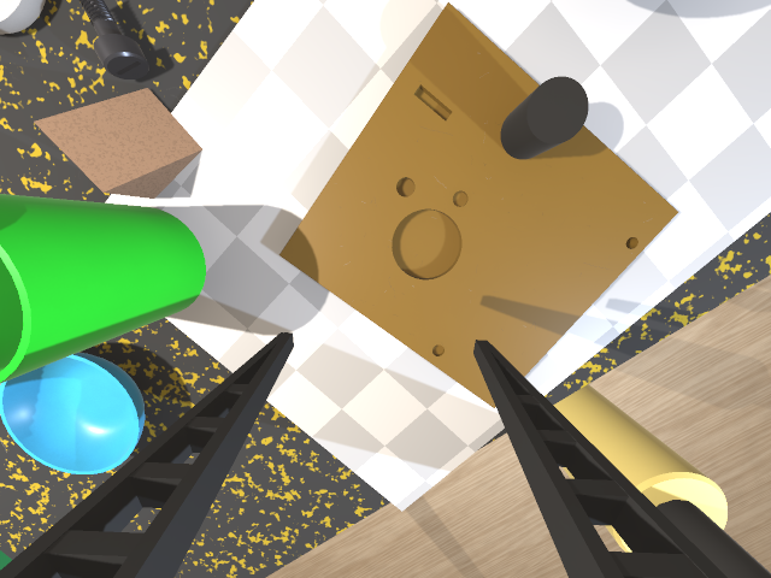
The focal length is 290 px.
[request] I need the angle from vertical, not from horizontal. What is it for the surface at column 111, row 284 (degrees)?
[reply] 0
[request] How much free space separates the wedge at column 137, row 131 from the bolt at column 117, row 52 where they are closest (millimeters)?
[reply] 7
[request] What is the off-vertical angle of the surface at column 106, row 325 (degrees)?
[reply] 1
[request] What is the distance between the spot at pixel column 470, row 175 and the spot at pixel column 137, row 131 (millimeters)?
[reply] 209
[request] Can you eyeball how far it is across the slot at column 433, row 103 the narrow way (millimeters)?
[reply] 7
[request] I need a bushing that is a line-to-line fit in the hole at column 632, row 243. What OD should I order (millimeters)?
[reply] 8
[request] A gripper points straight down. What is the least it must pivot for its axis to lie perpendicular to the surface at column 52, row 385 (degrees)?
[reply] 39
